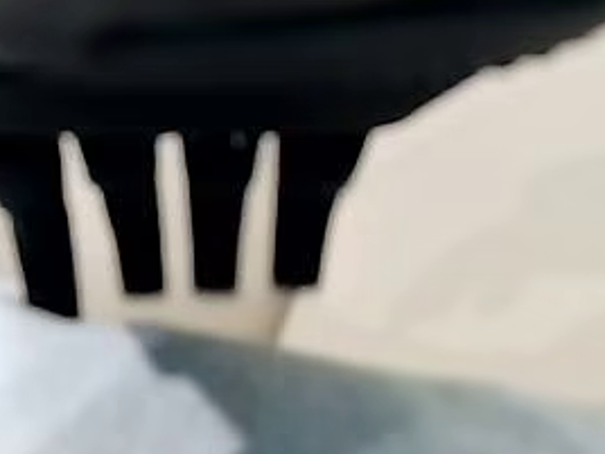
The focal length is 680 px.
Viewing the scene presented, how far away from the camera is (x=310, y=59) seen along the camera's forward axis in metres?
0.07

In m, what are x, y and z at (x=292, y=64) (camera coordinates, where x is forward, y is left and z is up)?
(0.066, 0.001, 0.015)

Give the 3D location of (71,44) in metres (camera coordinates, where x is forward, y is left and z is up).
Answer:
(0.058, 0.020, 0.016)

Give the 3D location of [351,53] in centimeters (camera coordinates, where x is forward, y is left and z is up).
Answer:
(6.5, -0.4, 1.6)

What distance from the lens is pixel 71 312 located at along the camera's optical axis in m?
0.13

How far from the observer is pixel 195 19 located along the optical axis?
56 millimetres

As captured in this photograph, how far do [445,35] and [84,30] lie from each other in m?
0.03

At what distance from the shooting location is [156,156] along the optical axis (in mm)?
106

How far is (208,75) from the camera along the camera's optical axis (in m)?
0.07

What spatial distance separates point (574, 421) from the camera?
15.2 cm

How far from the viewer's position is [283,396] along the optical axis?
15.0 cm

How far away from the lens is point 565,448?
14.8 cm

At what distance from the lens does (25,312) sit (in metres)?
0.17
